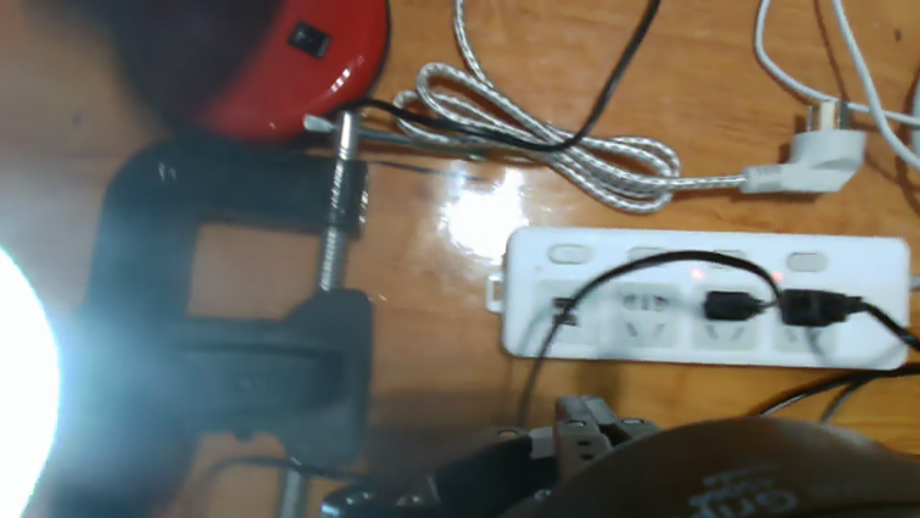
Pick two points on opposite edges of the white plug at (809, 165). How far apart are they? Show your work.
Actual span: about 3.4 cm
Opposite edges: (790, 144), (833, 191)
Span in the image = sqrt((833 - 790)^2 + (191 - 144)^2) = 64 px
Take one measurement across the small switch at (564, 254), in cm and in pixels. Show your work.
Actual span: about 2.3 cm
Opposite edges: (548, 254), (591, 254)
Span in the image = 591 - 548 = 43 px
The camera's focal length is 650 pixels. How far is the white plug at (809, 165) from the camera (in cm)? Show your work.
Depth = focal length * actual span / span in the image = 650 * 3.4 / 64 = 34.5 cm
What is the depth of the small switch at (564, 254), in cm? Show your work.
Depth = focal length * actual span / span in the image = 650 * 2.3 / 43 = 34.8 cm
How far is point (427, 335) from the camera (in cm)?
37.0
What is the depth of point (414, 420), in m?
0.37
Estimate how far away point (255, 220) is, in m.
0.37
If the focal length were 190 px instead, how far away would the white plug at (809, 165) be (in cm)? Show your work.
Depth = focal length * actual span / span in the image = 190 * 3.4 / 64 = 10.1 cm
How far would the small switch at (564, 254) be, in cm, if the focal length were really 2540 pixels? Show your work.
Depth = focal length * actual span / span in the image = 2540 * 2.3 / 43 = 135.9 cm
